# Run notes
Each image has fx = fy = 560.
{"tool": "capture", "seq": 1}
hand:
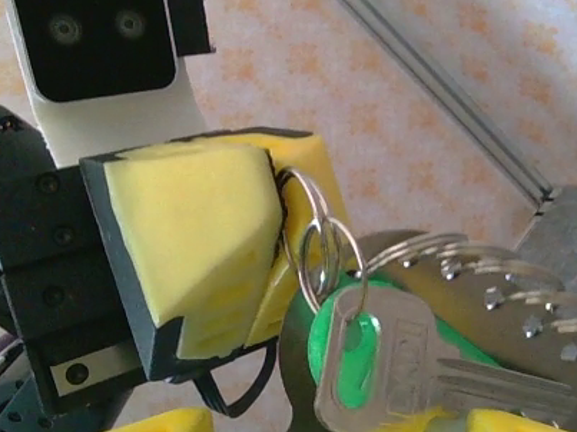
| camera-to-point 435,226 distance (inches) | 33 |
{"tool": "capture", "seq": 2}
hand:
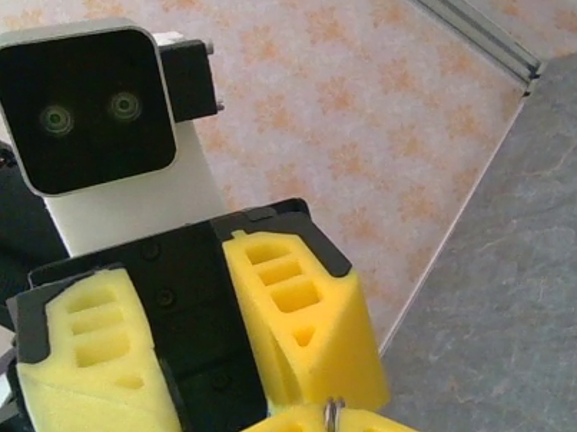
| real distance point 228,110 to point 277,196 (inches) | 5 |
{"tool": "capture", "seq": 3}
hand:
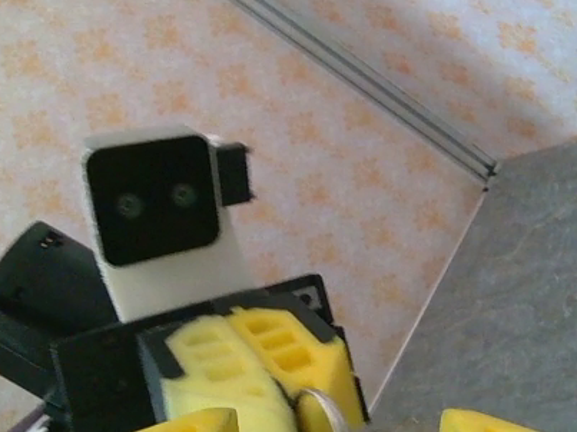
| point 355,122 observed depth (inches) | 34 |
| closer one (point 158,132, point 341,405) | point 341,405 |
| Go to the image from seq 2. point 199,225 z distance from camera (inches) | 7 |
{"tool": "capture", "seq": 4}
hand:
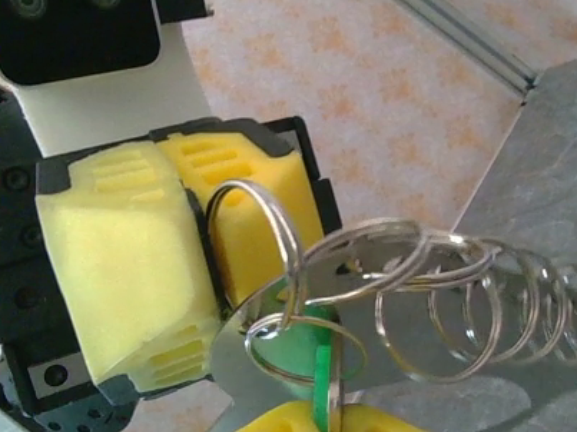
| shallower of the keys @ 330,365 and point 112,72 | keys @ 330,365 |
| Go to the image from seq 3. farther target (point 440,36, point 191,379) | point 440,36 |
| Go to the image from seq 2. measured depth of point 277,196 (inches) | 31 |
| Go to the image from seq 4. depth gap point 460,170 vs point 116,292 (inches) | 29 |
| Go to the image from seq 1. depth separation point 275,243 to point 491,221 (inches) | 30 |
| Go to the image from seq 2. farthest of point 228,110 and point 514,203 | point 228,110 |
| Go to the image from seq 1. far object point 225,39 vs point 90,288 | point 225,39 |
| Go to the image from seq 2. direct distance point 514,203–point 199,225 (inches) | 22 |
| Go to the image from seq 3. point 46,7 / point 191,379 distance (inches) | 31 |
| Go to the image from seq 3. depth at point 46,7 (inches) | 31 |
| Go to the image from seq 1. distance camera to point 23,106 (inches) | 29 |
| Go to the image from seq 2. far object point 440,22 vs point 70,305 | point 440,22 |
